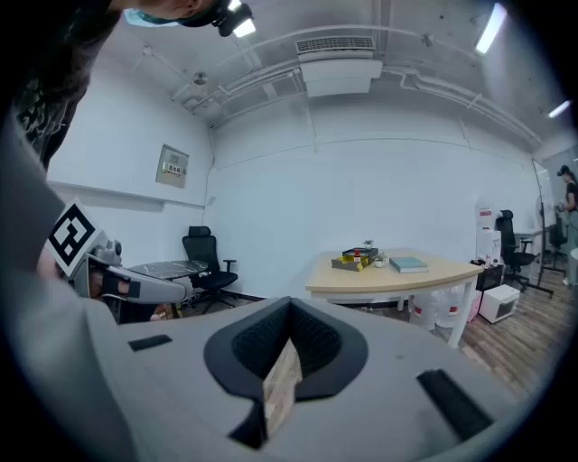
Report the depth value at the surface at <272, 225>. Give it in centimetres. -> Approx. 182.5 cm
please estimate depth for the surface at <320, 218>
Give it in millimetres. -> Approx. 1640 mm
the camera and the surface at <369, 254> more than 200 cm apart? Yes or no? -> No
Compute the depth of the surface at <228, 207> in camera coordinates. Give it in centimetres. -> Approx. 205.9 cm
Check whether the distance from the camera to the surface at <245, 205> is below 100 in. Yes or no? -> Yes
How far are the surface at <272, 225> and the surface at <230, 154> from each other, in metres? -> Approx. 1.501 m
